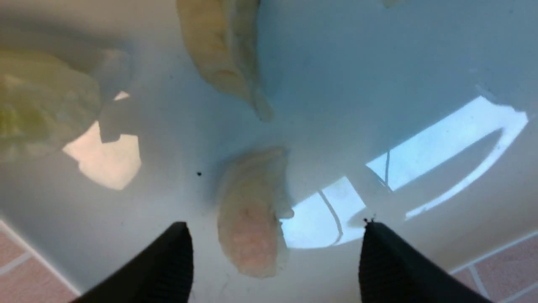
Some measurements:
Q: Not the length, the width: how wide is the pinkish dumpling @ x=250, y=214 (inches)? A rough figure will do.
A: 1
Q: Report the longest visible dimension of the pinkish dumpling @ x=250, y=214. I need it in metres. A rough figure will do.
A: 0.05
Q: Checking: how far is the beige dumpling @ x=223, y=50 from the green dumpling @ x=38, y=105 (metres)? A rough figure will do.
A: 0.05
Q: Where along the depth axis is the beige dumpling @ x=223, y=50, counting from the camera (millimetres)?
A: 101
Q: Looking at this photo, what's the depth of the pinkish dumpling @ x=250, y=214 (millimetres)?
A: 139
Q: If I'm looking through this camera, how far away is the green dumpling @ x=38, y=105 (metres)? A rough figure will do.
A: 0.10
